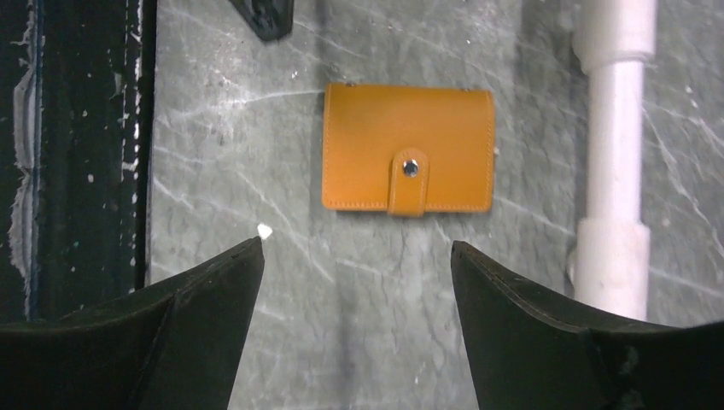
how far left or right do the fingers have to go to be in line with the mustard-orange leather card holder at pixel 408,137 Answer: 2.9cm to the right
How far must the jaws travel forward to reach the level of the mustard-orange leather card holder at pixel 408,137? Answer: 9.2cm
